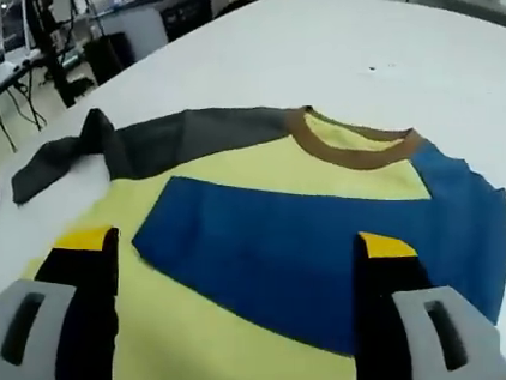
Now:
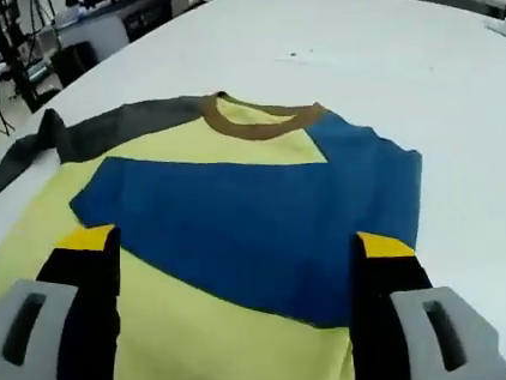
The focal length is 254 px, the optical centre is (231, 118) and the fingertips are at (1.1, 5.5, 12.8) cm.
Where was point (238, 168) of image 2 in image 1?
[338, 202]
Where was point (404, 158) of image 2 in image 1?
[494, 197]
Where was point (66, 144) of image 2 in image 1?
[118, 154]
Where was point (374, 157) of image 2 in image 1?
[469, 195]
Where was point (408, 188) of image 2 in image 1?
[499, 232]
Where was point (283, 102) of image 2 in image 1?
[375, 125]
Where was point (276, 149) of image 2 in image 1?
[379, 181]
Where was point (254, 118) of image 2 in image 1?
[352, 141]
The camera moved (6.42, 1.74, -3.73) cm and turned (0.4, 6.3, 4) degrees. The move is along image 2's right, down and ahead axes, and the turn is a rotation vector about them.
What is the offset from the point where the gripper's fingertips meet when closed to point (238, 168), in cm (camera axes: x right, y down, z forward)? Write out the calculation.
In image 1: (338, 202)
Lens distortion: too large to triangulate
Depth ~ 21.6 cm
Right of the camera = (x - centre x) * depth / focal length = (238 - 231) * 21.6 / 254 = 0.6 cm
Down from the camera = (y - centre y) * depth / focal length = (168 - 118) * 21.6 / 254 = 4.3 cm
From the fingertips = (right, down, depth) - fingertips = (0.6, 4.3, 21.6) - (1.1, 5.5, 12.8) = (-0.5, -1.2, 8.8) cm
Between the fingers? no
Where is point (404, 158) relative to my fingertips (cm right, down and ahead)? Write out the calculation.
In image 1: (494, 197)
Lens distortion: too large to triangulate
Depth ~ 17.8 cm
Right of the camera ~ 14.8 cm
Down from the camera ~ 3.5 cm
From the fingertips = (right, down, depth) - fingertips = (14.8, 3.5, 17.8) - (1.1, 5.5, 12.8) = (13.7, -2.0, 5.0) cm
Between the fingers? no
